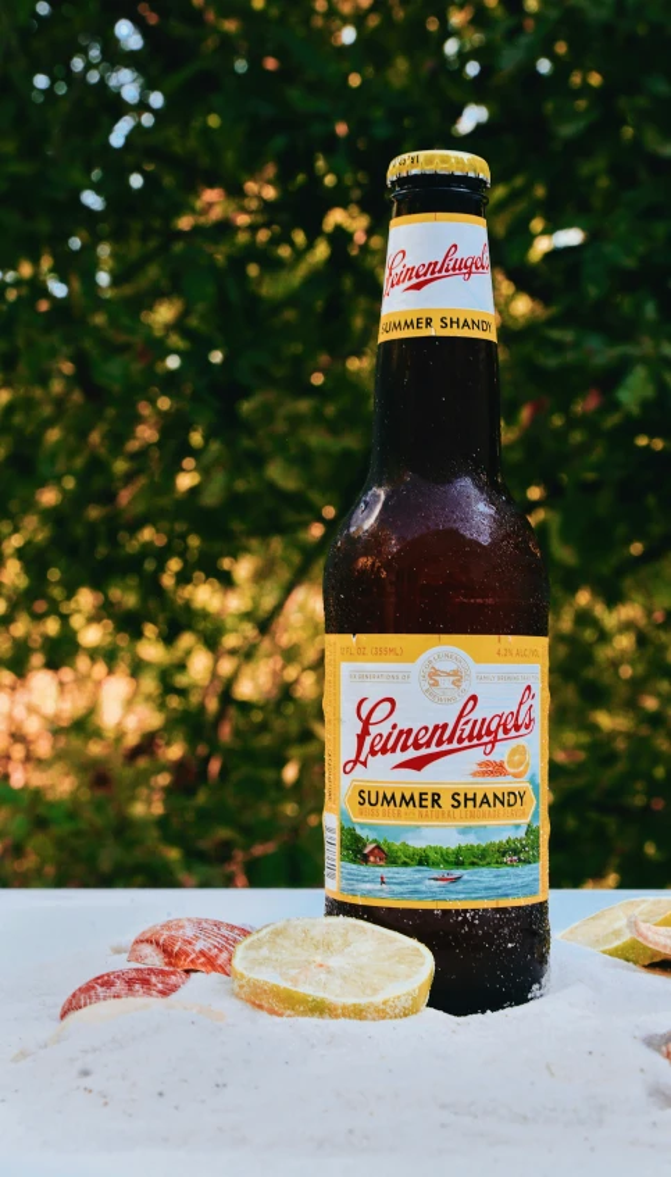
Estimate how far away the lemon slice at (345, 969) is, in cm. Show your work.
Endpoints: (231, 962), (434, 973)
Physical span ≈ 4.9 cm
Span in the image = √((434 - 231)² + (973 - 962)²) = 203 px
Focal length ≈ 1570 px
Depth = focal length × physical span / span in the image = 1570 × 4.9 / 203 = 37.9 cm
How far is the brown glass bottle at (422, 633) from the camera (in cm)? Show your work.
Endpoints: (438, 150), (433, 1007)
Physical span ≈ 23.1 cm
Span in the image = √((438 - 433)² + (1007 - 150)²) = 857 px
Depth = focal length × physical span / span in the image = 1570 × 23.1 / 857 = 42.3 cm
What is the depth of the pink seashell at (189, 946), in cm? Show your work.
Endpoints: (128, 959), (250, 930)
Physical span ≈ 3.5 cm
Span in the image = √((250 - 128)² + (959 - 930)²) = 125 px
Depth = focal length × physical span / span in the image = 1570 × 3.5 / 125 = 44.0 cm
